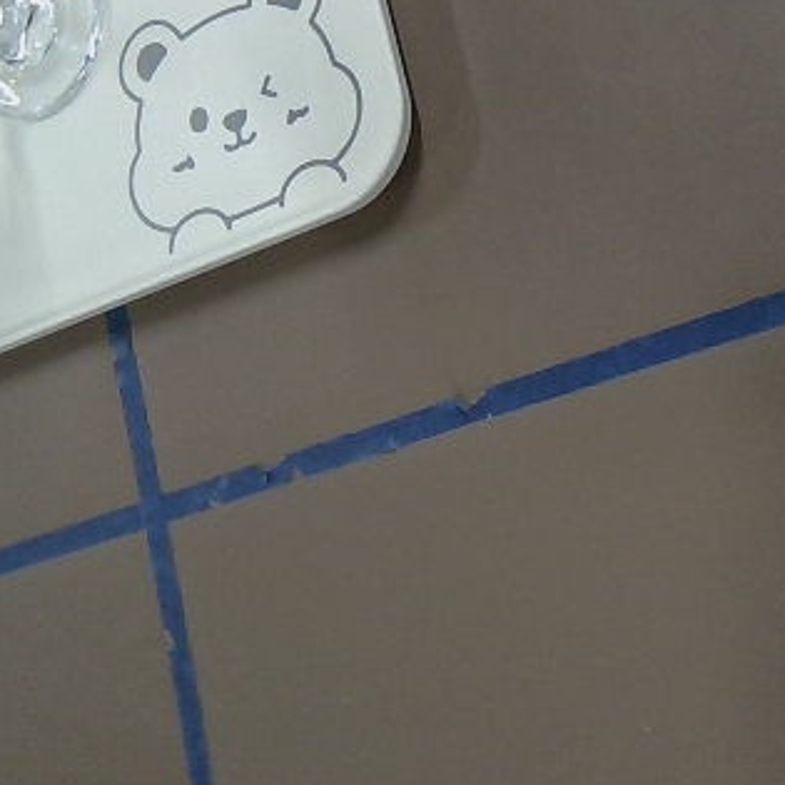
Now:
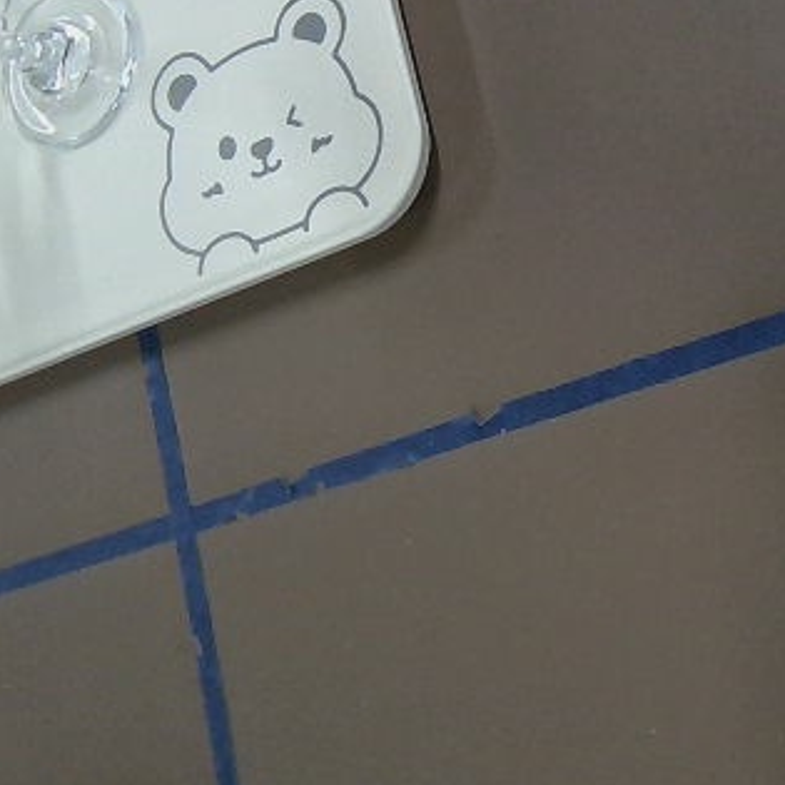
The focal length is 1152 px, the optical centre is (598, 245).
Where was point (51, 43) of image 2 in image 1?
[13, 10]
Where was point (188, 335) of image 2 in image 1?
[158, 315]
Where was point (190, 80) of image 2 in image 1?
[160, 49]
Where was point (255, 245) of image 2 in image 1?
[228, 221]
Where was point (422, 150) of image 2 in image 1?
[403, 123]
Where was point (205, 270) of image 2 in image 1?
[176, 248]
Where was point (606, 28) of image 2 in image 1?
out of view
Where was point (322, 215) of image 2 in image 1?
[299, 190]
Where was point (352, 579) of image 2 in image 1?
[331, 570]
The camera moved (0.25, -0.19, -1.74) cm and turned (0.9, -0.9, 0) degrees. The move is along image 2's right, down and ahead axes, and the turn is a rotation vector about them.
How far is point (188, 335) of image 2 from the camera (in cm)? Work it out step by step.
Same point in image 1: (158, 315)
Lens distortion: small
Corrected for the turn = (158, 315) rotated by (-0.9, 0.9, 0) degrees = (178, 333)
Parallax in x = 178 − 188 = -10 px
Pixels from centre = 178 − 598 = -420 px
Depth = (focal length × move right − pixels from centre × move ahead) / parallax = (1152 × 0.25 − (-420) × (-1.74)) / (-10) = (288 − 730.8) / (-10) = -442.8 / (-10) = 44.3 cm
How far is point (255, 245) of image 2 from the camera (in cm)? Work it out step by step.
Same point in image 1: (228, 221)
Lens distortion: small
Corrected for the turn = (228, 221) rotated by (-0.9, 0.9, 0) degrees = (248, 239)
Parallax in x = 248 − 255 = -7 px, too small to triangulate
Depth ≈ 43.1 cm
